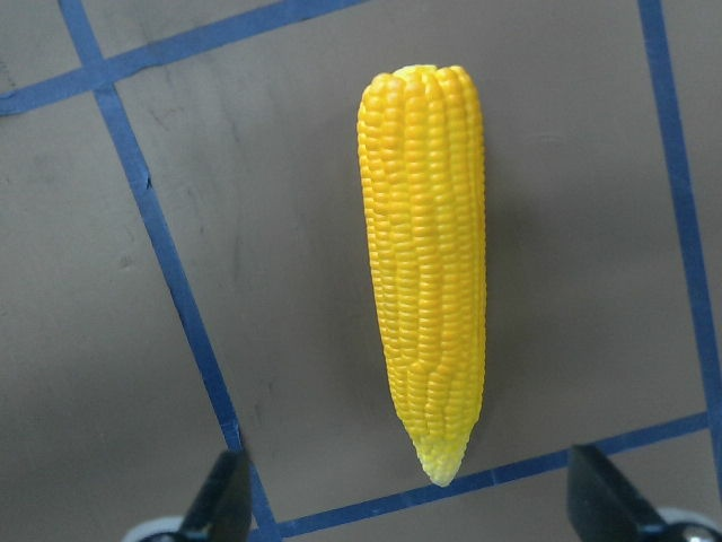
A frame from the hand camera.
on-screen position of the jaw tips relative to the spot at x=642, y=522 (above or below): above
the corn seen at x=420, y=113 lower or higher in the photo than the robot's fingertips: higher
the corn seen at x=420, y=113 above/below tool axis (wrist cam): up: 11.1 cm
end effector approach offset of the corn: 3.9 cm
